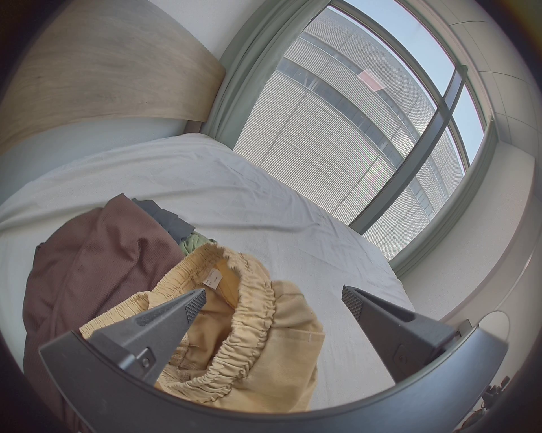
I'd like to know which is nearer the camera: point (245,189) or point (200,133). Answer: point (245,189)
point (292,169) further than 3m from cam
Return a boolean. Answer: false
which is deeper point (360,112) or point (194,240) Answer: point (360,112)
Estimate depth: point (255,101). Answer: 0.817m
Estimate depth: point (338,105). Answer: 0.875m
